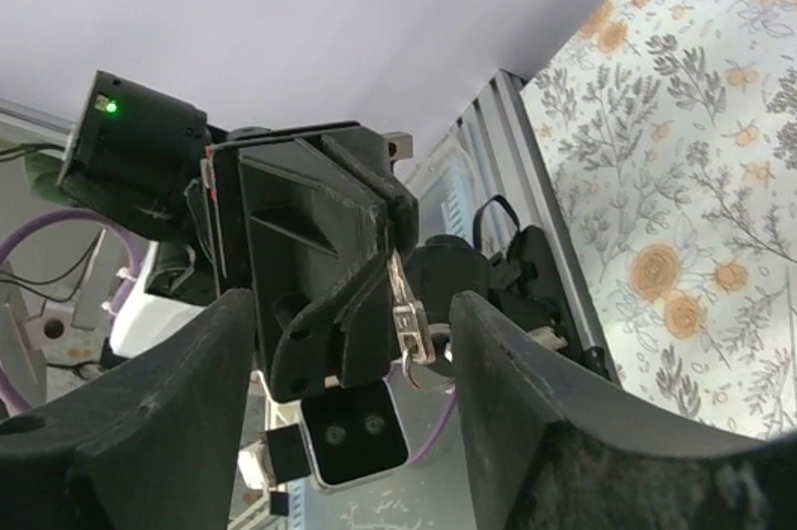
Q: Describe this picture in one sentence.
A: Two dark gripper fingers in the foreground face another black robotic gripper that has a small metal piece with a ring at its tip.
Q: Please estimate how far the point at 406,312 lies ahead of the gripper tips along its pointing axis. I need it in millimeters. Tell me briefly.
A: About 49 millimetres along the axis.
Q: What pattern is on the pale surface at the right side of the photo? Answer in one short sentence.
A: It has a print of orange flowers and grey leafy sprigs.
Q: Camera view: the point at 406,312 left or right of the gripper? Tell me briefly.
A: That's right.
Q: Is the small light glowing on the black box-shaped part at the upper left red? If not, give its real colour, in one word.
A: Green
